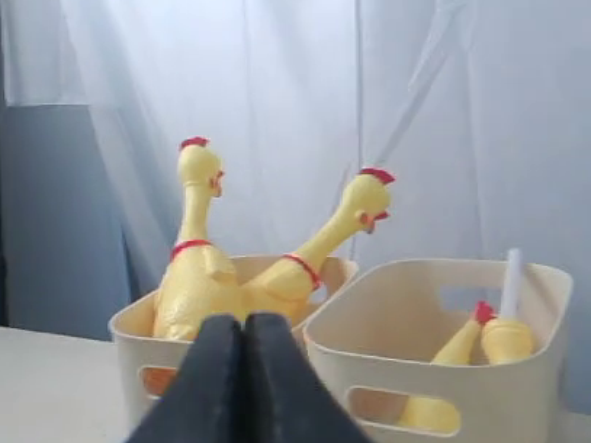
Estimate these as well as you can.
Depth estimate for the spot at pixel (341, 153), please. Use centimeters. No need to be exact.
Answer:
In camera coordinates, the spot at pixel (341, 153) has a depth of 91 centimetres.
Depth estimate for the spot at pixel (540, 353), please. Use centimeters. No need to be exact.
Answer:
In camera coordinates, the spot at pixel (540, 353) has a depth of 49 centimetres.
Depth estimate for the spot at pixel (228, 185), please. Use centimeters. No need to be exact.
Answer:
In camera coordinates, the spot at pixel (228, 185) has a depth of 104 centimetres.
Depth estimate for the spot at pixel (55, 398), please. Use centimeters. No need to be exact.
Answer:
In camera coordinates, the spot at pixel (55, 398) has a depth of 81 centimetres.
